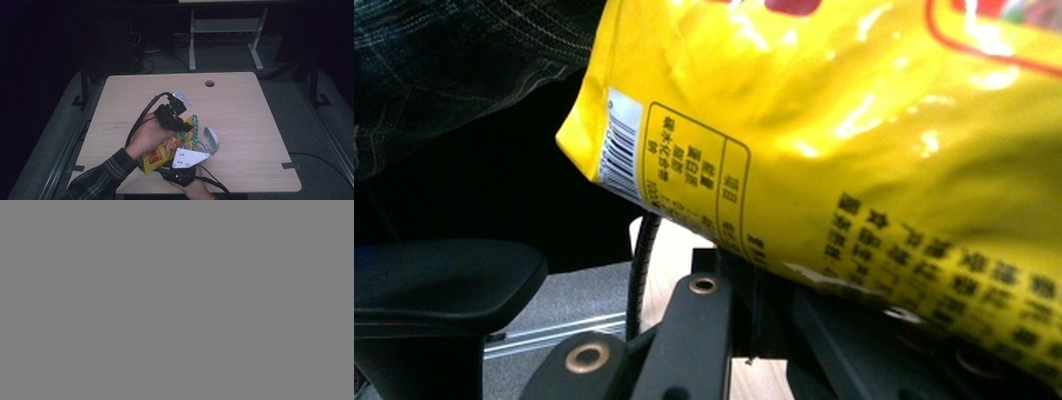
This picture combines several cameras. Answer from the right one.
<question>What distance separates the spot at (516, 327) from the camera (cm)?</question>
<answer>115.8 centimetres.</answer>
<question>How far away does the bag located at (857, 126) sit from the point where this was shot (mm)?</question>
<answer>51 millimetres.</answer>
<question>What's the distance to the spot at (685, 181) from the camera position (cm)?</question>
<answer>6.9 centimetres.</answer>
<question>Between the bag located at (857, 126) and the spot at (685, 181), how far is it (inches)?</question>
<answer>1.3 inches.</answer>
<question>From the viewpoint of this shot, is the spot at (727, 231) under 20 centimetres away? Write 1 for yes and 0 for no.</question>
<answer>1</answer>
